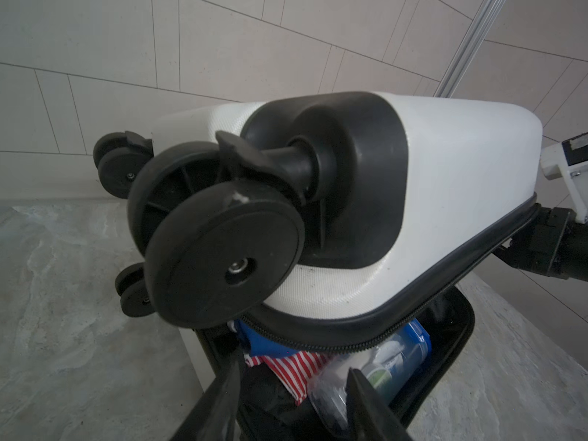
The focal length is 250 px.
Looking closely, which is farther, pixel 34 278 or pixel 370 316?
pixel 34 278

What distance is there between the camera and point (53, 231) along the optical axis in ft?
1.293

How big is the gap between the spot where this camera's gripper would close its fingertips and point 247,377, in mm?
170

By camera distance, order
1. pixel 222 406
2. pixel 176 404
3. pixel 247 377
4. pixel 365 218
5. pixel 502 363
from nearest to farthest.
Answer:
pixel 222 406 → pixel 365 218 → pixel 247 377 → pixel 176 404 → pixel 502 363

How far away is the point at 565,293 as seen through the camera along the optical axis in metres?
0.573

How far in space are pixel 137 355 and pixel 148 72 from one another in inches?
16.47

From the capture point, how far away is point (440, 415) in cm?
33.1

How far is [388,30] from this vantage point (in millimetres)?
589

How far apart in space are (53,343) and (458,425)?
20.71 inches

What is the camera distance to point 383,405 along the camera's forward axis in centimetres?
6.7

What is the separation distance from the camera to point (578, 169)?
28.2 cm

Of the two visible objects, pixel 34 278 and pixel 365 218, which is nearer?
pixel 365 218

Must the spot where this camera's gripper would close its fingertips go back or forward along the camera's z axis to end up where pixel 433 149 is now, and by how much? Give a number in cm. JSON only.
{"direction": "forward", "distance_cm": 3.2}

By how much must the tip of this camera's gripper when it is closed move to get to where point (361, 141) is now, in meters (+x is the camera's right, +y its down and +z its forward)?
(0.027, -0.083, 0.003)

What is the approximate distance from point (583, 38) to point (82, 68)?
93.4cm

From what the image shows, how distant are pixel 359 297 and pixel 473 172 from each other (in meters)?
0.107

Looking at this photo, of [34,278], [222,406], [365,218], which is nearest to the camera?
[222,406]

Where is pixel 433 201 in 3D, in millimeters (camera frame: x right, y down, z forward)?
(75, -9, 134)

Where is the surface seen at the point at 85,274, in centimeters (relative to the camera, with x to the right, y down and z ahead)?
(-30.4, 7.3, 35.3)

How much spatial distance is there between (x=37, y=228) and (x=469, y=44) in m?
1.022

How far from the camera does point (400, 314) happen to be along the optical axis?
132 millimetres

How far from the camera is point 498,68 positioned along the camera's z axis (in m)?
0.646

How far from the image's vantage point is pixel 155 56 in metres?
0.425

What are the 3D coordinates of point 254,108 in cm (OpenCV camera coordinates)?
(-2.2, -5.7, 13.7)

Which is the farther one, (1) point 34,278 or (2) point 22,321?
(1) point 34,278

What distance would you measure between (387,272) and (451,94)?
0.826 meters

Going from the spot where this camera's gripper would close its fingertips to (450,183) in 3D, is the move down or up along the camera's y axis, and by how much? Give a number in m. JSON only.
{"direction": "up", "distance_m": 0.075}
